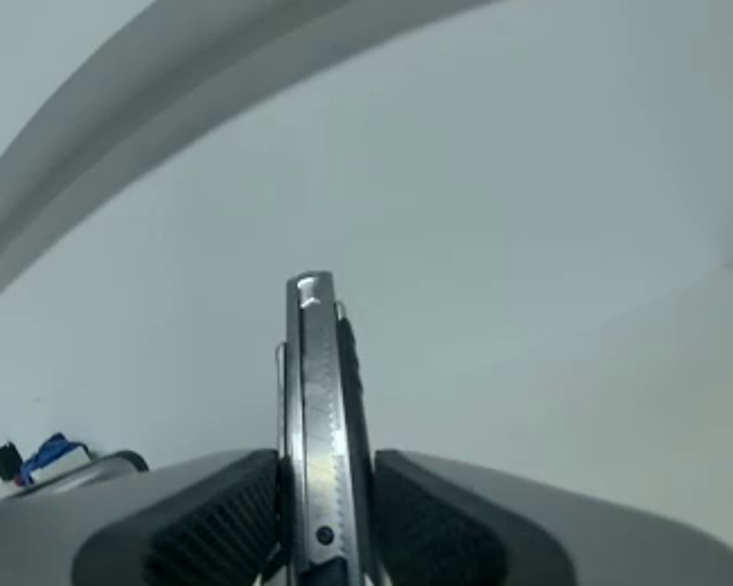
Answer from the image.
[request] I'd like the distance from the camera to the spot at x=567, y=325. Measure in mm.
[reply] 541 mm
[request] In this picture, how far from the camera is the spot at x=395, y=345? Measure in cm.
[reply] 56.8 cm
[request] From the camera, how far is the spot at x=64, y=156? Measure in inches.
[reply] 21.0 in
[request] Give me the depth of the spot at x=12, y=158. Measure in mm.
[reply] 429 mm
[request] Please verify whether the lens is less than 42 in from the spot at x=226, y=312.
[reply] Yes
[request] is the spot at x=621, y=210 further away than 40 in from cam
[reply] No
